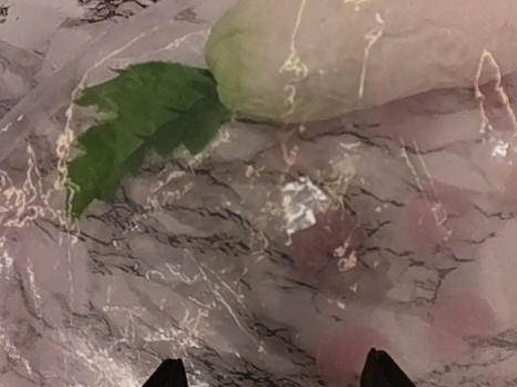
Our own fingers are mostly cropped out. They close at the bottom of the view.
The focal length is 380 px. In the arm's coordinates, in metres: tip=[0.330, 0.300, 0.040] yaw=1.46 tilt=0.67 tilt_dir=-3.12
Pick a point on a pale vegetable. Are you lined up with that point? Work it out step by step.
Pale vegetable: pixel (371, 23)
Going straight down, the gripper lands at: (282, 348)
Error right in the image: about 0.028 m
Error up in the image: about 0.090 m
Image right, in the arm's axes = (cos(yaw), sin(yaw)) = (cos(1.46), sin(1.46)) = (0.111, 0.994)
Image up, in the arm's axes = (-sin(yaw), cos(yaw)) = (-0.994, 0.111)
Move = error right * image right + error up * image up = 0.028 * (0.111, 0.994) + 0.090 * (-0.994, 0.111) = (-0.086, 0.038) m
New position = tip + move = (0.330, 0.300) + (-0.086, 0.038) = (0.244, 0.338) m
Distance to move = sqrt((-0.086)^2 + 0.038^2) = 0.094 m
Lined up (within 0.02 m)? 0.094 >= 0.02, so no
